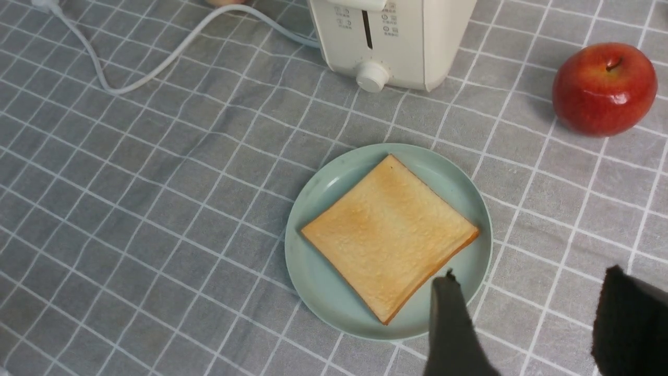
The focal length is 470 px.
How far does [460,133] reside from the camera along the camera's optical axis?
465 millimetres

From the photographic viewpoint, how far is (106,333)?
45.9 centimetres

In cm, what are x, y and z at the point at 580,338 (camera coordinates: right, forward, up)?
(18.7, 37.6, -11.2)

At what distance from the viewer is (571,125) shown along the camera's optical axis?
424 millimetres

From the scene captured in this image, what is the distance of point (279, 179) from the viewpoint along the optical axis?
49.1cm

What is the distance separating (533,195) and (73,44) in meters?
0.611

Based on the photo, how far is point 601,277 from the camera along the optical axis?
0.391 m

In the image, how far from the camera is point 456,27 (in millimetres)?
442

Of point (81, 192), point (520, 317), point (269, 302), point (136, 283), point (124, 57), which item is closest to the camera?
point (520, 317)

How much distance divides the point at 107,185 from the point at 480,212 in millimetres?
403

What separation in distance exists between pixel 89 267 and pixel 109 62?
277 mm

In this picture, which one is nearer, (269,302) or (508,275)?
(508,275)

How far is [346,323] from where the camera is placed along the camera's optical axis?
0.408 meters

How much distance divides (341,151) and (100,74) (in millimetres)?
340

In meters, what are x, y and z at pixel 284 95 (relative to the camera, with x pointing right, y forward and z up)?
(-0.067, 0.530, 0.113)

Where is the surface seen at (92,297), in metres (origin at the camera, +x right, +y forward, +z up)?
(-0.253, 0.478, -0.102)

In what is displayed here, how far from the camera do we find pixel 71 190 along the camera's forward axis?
1.771ft

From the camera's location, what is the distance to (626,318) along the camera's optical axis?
0.096 metres

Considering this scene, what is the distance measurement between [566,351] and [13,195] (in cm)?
60.0

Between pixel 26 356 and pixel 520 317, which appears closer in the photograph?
pixel 520 317

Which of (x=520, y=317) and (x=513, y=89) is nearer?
(x=520, y=317)

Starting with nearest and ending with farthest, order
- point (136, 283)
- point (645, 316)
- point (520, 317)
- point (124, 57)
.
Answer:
1. point (645, 316)
2. point (520, 317)
3. point (136, 283)
4. point (124, 57)

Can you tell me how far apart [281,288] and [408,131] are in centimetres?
20.1
